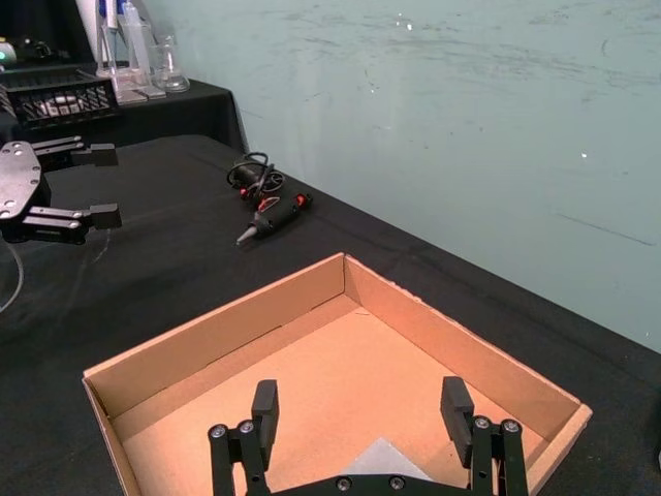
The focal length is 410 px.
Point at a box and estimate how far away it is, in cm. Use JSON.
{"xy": [358, 355], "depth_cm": 29.8}
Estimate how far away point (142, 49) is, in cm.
112.7
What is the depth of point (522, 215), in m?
0.639
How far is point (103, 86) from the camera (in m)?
0.984
